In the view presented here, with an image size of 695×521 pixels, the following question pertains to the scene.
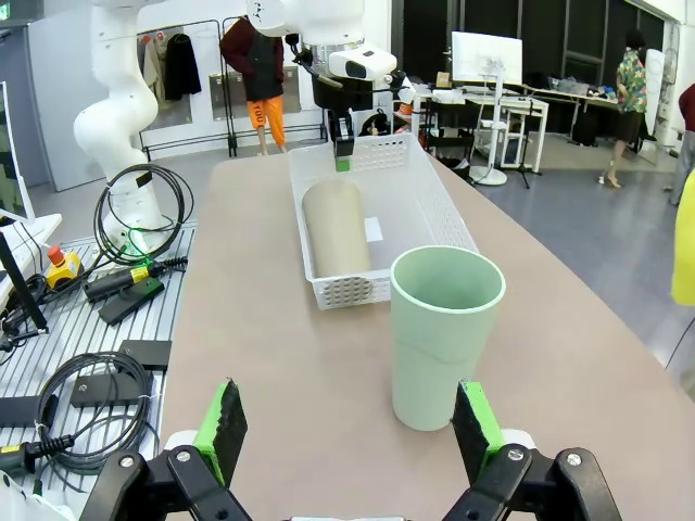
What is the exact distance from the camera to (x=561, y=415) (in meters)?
0.351

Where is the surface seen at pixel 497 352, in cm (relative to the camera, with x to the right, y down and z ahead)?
(17.5, 9.1, 43.3)

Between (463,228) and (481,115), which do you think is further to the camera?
(481,115)

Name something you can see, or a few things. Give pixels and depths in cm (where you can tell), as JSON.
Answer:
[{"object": "metal grille", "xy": [65, 337], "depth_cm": 65.1}, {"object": "small white label", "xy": [373, 229]}]

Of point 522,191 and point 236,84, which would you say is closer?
point 522,191

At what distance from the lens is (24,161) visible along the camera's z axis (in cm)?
333.9

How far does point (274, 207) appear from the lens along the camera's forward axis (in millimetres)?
765

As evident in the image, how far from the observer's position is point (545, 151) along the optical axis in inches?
154.18

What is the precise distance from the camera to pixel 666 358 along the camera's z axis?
1455mm

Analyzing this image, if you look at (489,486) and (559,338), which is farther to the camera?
(559,338)

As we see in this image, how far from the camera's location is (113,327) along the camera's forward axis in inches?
26.81

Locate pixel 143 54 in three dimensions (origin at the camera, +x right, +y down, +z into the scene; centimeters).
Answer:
(-197.2, -211.9, 304.0)

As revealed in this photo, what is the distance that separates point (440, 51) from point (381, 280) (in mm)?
4285

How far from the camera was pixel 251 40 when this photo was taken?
2.819 m

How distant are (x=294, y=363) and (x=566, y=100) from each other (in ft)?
16.577

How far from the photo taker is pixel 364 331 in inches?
18.51

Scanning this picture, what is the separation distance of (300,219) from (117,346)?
437 millimetres

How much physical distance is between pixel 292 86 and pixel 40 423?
396.4cm
